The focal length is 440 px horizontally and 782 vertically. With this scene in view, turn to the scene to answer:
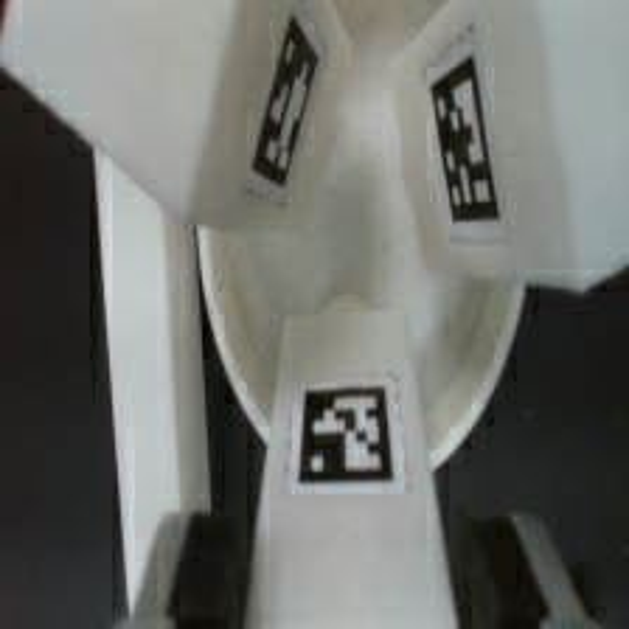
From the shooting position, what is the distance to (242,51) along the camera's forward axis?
7.7cm

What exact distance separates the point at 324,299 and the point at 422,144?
0.050 m

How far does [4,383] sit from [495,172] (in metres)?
0.183

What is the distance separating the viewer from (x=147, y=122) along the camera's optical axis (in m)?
0.073

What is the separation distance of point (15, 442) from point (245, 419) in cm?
9.3

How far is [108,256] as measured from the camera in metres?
0.137

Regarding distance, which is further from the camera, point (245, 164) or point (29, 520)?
point (29, 520)

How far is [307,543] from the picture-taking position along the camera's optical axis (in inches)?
2.90

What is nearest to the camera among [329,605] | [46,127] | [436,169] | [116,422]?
[329,605]

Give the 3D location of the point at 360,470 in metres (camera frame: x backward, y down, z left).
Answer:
(-0.091, 0.019, -0.009)

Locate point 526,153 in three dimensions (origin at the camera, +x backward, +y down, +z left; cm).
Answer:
(-8.0, -1.6, -3.7)

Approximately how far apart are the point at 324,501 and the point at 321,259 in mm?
82

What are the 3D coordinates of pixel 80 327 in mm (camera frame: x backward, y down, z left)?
(-171, 4, 92)

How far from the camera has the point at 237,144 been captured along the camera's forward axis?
0.274 ft

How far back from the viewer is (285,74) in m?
0.095

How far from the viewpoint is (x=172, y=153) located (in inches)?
2.89

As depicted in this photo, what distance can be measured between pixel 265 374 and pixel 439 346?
0.061 m

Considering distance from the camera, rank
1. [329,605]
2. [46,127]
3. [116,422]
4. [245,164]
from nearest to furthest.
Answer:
[329,605] < [245,164] < [116,422] < [46,127]

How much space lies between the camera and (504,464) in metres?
0.168

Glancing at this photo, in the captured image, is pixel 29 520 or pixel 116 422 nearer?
pixel 116 422

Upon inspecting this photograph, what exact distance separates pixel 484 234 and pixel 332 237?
0.207 ft

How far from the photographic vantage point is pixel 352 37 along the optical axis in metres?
0.147

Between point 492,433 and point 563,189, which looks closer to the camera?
point 563,189
